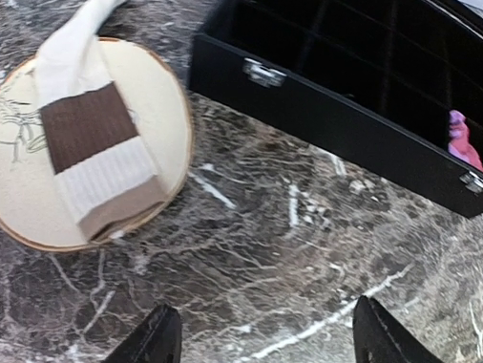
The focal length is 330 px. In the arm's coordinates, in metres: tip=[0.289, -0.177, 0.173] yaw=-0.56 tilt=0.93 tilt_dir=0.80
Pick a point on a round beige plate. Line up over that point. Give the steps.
Round beige plate: at (14, 171)
Spot straight below the gripper: (210, 308)
Gap right in the picture ≈ -0.176 m
Gap up in the picture ≈ 0.092 m
Picture right, in the arm's axes = (cos(yaw), sin(yaw)) = (cos(-0.56), sin(-0.56)) = (0.847, -0.531)
Picture up, in the arm's axes = (-sin(yaw), cos(yaw)) = (0.531, 0.847)
Move = gap right · picture right + gap up · picture up = -0.176 · (0.847, -0.531) + 0.092 · (0.531, 0.847) = (-0.100, 0.171) m
Target = tip + move = (0.289, -0.177) + (-0.100, 0.171) = (0.189, -0.006) m
Distance to move = √((-0.100)² + 0.171²) = 0.198 m
Lined up already (within 0.02 m)? 0.198 ≥ 0.02, so no
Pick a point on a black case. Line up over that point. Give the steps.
Black case: at (332, 45)
Spot straight below the gripper: (210, 308)
Gap right in the picture ≈ 0.100 m
Gap up in the picture ≈ 0.232 m
Picture right, in the arm's axes = (cos(yaw), sin(yaw)) = (cos(-0.56), sin(-0.56)) = (0.847, -0.531)
Picture up, in the arm's axes = (-sin(yaw), cos(yaw)) = (0.531, 0.847)
Move = gap right · picture right + gap up · picture up = 0.100 · (0.847, -0.531) + 0.232 · (0.531, 0.847) = (0.208, 0.143) m
Target = tip + move = (0.289, -0.177) + (0.208, 0.143) = (0.497, -0.034) m
Distance to move = √(0.208² + 0.143²) = 0.252 m
Lined up already (within 0.02 m)? 0.252 ≥ 0.02, so no
